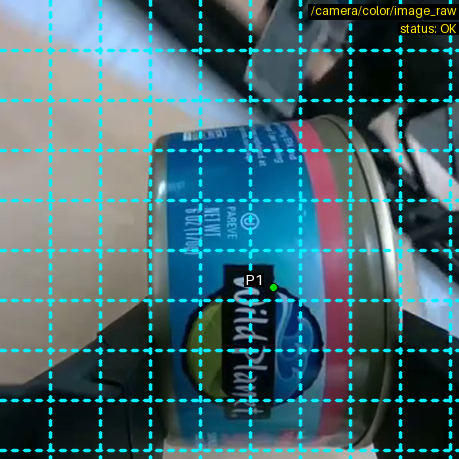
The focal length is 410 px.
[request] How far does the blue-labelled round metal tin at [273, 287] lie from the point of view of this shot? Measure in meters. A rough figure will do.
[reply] 0.07m
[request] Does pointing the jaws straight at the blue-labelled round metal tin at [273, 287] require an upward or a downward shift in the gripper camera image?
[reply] Up
